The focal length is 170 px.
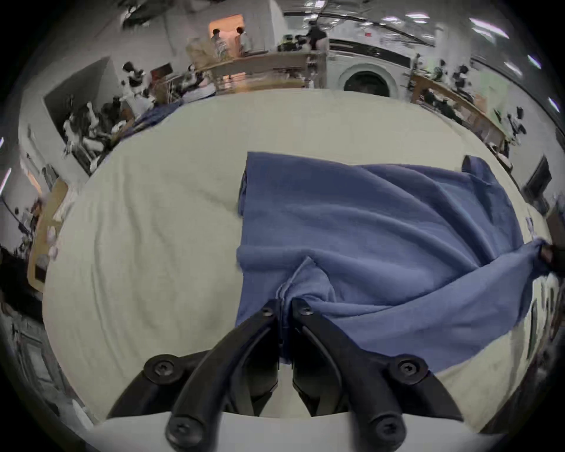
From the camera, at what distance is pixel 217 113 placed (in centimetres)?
41.3

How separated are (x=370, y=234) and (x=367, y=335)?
10.8 centimetres

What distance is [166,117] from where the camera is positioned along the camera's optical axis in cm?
50.0

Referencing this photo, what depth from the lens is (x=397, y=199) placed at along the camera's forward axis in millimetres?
183

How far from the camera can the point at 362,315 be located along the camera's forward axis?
134 millimetres

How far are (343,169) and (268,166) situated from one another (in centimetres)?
9.5

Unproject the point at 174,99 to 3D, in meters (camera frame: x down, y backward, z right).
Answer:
(-2.877, -2.537, -2.445)

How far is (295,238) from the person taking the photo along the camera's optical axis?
0.578 ft

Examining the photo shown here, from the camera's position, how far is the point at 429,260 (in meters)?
0.15

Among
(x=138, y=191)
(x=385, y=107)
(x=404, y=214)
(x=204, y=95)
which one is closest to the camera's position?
(x=404, y=214)

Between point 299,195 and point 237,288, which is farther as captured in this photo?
point 299,195

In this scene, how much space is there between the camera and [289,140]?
0.28 m

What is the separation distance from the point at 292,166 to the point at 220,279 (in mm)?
156

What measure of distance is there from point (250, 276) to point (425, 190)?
0.26 m

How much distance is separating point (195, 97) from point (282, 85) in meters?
2.53

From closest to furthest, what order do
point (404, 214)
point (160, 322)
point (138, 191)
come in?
point (160, 322) < point (404, 214) < point (138, 191)

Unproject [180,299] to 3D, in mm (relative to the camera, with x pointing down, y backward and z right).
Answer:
(76, -143, -107)

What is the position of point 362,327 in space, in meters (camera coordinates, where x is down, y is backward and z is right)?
(0.094, -0.126, 0.074)

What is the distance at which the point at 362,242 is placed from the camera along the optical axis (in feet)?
0.56

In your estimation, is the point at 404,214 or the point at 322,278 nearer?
the point at 322,278

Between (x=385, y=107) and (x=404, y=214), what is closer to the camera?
(x=404, y=214)

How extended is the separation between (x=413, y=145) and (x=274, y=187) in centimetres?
34.6

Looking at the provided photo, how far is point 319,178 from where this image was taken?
0.20 metres
